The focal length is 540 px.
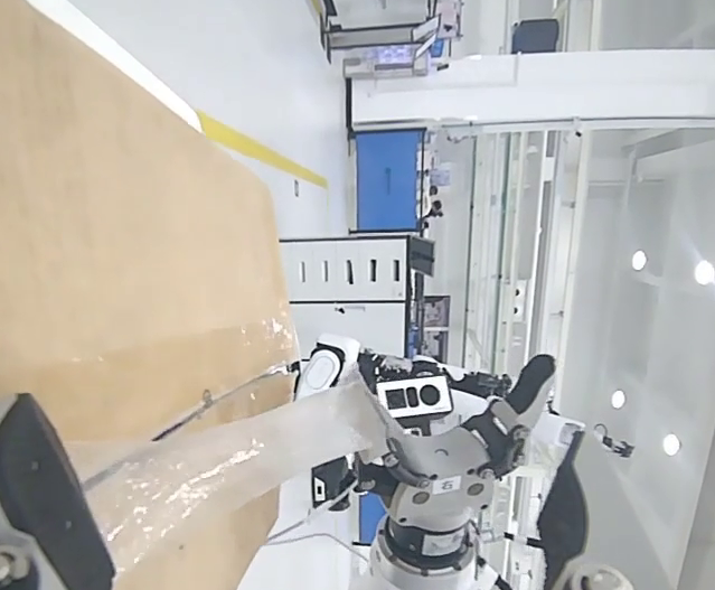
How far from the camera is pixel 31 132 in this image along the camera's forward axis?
12.8 centimetres

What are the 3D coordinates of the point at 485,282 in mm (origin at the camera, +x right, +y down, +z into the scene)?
(1743, -138, 7727)

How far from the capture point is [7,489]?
76 mm

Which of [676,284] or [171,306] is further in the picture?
[676,284]

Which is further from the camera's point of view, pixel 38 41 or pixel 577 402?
pixel 577 402

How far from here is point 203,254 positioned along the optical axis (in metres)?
0.244

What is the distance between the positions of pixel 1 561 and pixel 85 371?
0.265ft

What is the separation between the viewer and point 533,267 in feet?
24.672

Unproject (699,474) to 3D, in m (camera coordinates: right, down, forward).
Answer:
(4.424, 2.285, 6.837)

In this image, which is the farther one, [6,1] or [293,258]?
[293,258]

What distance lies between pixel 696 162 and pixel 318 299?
566.9 centimetres

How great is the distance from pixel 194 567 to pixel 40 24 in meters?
0.206

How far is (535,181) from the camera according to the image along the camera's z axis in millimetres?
7513

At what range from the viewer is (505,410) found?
13.08 inches

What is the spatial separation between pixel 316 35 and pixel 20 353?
204.87 inches

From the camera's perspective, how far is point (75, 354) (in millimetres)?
139

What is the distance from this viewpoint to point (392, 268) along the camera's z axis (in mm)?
3085

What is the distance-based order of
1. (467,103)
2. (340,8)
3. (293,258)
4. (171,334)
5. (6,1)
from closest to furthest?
(6,1) → (171,334) → (293,258) → (340,8) → (467,103)

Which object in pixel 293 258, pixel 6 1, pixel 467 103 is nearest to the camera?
pixel 6 1

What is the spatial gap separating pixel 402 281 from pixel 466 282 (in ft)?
16.030

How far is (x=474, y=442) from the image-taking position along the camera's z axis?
33.0 cm

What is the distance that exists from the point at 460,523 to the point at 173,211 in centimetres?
25.9

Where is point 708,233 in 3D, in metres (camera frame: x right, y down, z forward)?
(4.118, -0.698, 6.800)
